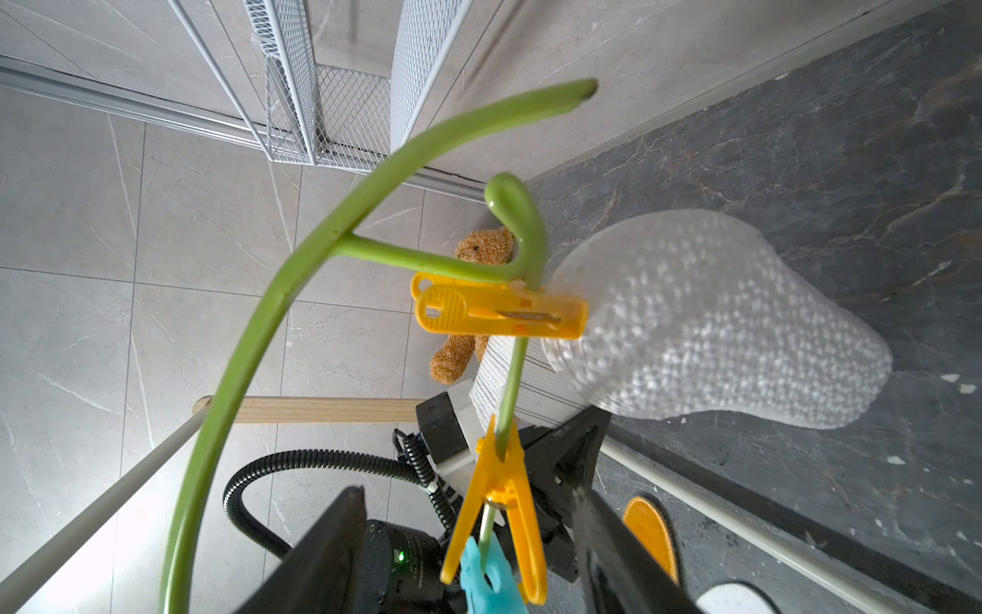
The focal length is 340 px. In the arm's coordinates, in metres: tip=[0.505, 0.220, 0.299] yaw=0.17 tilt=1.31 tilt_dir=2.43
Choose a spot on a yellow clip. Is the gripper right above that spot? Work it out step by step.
Yellow clip: pixel (499, 482)
Going straight down, the gripper lands at: (933, 485)
Offset right in the image ≈ -0.029 m
Offset up in the image ≈ 0.002 m
Image right, in the arm's axes = (cos(yaw), sin(yaw)) = (cos(0.17), sin(0.17)) = (0.986, 0.169)
Image up, in the arm's axes = (-sin(yaw), cos(yaw)) = (-0.169, 0.986)
Move = offset right · image right + offset up · image up = -0.029 · (0.986, 0.169) + 0.002 · (-0.169, 0.986) = (-0.029, -0.003) m
Target = tip + move = (0.505, 0.220) + (-0.029, -0.003) = (0.476, 0.217) m
Length of the move = √((-0.029)² + (-0.003)²) = 0.029 m
Lined up (within 0.02 m)? 0.029 ≥ 0.02, so no
